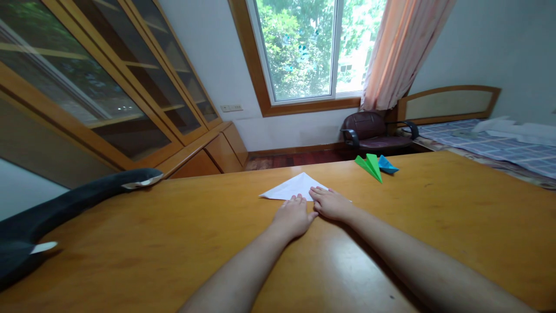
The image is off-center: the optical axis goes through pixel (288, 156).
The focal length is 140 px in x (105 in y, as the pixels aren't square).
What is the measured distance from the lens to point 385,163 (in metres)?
0.53

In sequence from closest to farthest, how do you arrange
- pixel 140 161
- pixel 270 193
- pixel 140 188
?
1. pixel 270 193
2. pixel 140 188
3. pixel 140 161

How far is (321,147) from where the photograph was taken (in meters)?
2.04

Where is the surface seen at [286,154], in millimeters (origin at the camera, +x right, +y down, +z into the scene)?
(-34, -30, 2008)

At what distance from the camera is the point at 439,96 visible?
1.47 metres

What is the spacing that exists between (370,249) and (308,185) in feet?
0.84

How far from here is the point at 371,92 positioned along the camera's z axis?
57.09 inches

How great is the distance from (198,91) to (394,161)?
1.81 m

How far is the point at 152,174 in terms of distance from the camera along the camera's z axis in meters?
0.57

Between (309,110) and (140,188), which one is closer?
(140,188)

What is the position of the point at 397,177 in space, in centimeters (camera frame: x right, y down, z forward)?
(38.9, 10.3, 48.7)

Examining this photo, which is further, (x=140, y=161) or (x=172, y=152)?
(x=172, y=152)

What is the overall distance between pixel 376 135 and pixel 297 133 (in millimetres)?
969

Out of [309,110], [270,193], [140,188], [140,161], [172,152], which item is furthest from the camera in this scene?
[309,110]

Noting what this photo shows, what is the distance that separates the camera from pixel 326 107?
5.270 feet

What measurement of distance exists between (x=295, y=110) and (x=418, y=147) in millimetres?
1347

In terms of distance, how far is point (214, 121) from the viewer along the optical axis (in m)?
1.47

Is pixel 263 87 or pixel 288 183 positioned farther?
pixel 263 87

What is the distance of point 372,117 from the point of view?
160.9 centimetres

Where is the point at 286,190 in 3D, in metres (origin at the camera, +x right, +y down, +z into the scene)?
(-0.010, 0.157, 0.465)

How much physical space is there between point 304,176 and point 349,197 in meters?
0.18

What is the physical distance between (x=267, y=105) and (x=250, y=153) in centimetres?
93.4

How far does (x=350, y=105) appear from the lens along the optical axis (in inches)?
63.61
